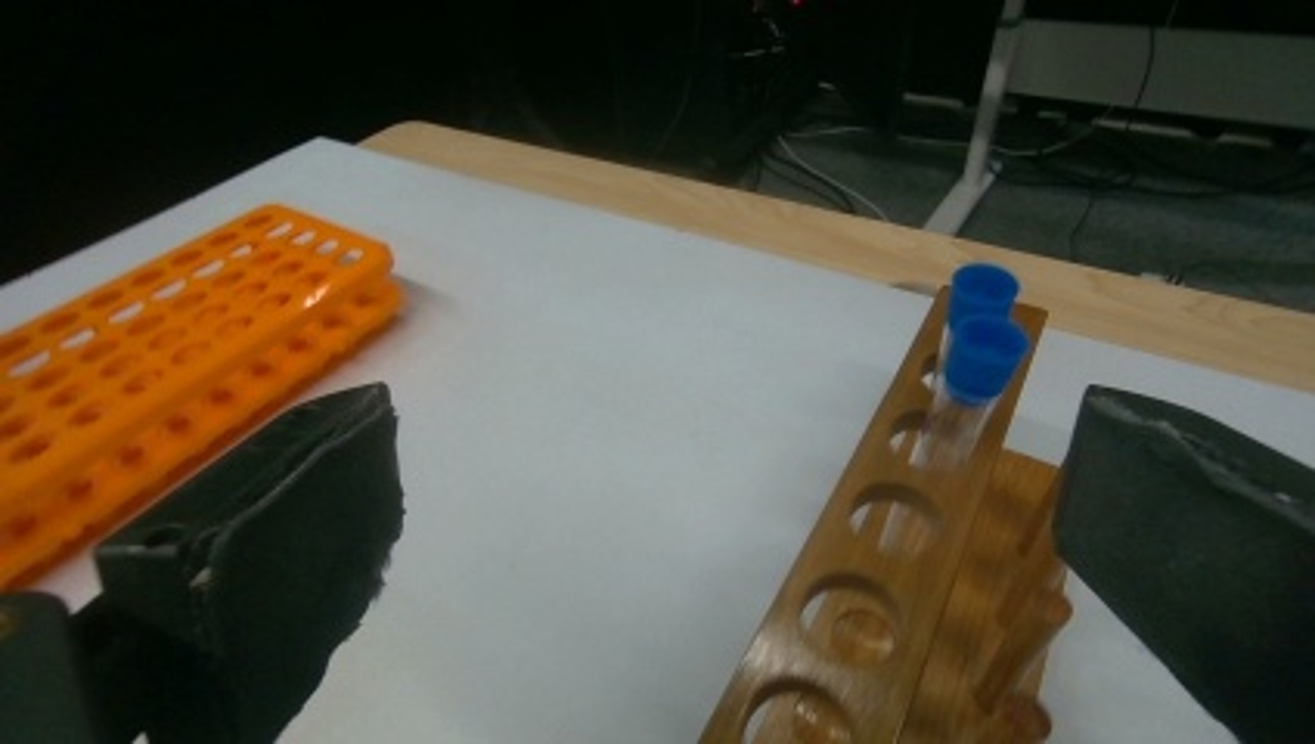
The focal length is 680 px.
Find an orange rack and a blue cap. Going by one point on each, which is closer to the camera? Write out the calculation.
Orange rack: at (147, 370), depth ≈ 30.7 cm
Blue cap: at (987, 345), depth ≈ 15.9 cm
Comparison: 15.9 < 30.7
Answer: blue cap
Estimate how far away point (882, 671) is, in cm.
14.3
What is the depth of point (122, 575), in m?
0.054
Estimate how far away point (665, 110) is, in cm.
156.8
